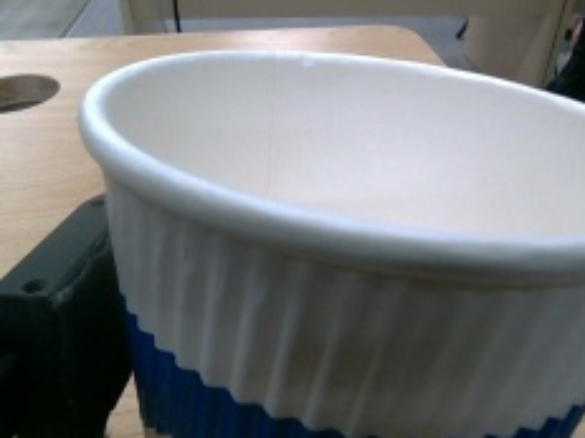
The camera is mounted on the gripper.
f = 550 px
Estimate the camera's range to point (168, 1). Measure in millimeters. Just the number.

1387

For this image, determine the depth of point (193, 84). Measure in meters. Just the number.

0.090

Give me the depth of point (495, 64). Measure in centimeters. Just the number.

184.2

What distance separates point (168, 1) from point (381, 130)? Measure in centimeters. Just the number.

142.4

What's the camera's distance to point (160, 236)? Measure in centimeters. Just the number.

5.2

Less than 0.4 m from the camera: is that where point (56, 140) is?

Yes

